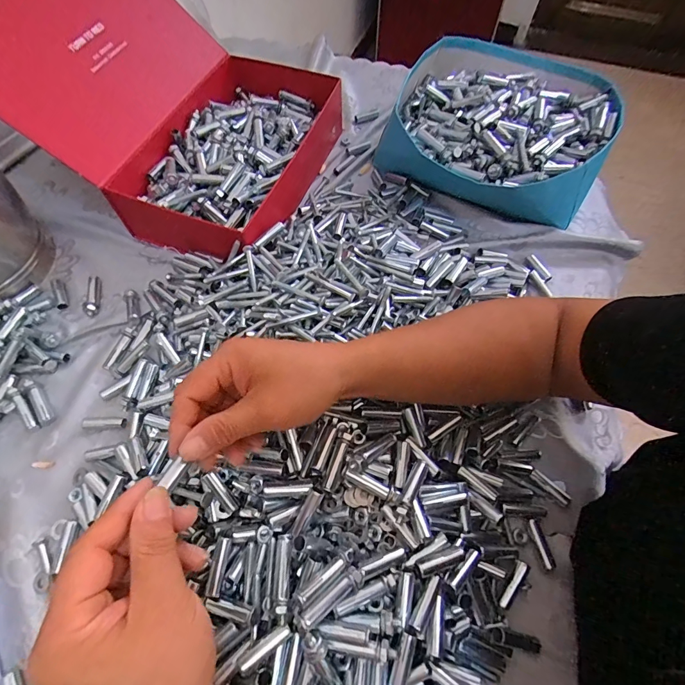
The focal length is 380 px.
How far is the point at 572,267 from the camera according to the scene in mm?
481

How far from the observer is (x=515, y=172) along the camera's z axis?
1.471 feet

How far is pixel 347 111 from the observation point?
619 millimetres

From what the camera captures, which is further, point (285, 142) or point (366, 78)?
point (366, 78)

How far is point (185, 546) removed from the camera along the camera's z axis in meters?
0.241

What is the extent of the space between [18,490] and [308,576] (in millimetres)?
282

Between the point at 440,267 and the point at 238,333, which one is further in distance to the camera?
the point at 440,267

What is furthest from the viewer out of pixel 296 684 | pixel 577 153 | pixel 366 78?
pixel 366 78

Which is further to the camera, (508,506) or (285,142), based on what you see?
(285,142)

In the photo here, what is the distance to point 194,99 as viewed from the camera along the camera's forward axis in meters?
0.507

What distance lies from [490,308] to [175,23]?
1.812ft

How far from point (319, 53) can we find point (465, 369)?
0.651 meters

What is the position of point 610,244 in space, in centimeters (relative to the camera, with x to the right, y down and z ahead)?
(33.9, -12.3, 48.0)

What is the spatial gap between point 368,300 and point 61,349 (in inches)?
13.30

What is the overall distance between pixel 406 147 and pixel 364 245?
148 millimetres

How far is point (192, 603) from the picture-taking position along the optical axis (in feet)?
0.690

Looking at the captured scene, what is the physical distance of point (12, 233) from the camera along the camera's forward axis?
1.403 feet

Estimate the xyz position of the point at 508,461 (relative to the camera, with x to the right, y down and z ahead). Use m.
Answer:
(0.158, 0.114, 0.363)

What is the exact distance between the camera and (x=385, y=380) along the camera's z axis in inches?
11.82

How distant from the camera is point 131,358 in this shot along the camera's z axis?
0.398 m

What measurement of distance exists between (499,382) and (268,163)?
0.376 metres

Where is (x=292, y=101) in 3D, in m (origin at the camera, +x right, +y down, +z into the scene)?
(-0.074, -0.354, 0.559)

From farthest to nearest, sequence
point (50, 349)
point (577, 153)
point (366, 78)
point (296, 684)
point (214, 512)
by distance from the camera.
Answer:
point (366, 78) → point (577, 153) → point (50, 349) → point (214, 512) → point (296, 684)
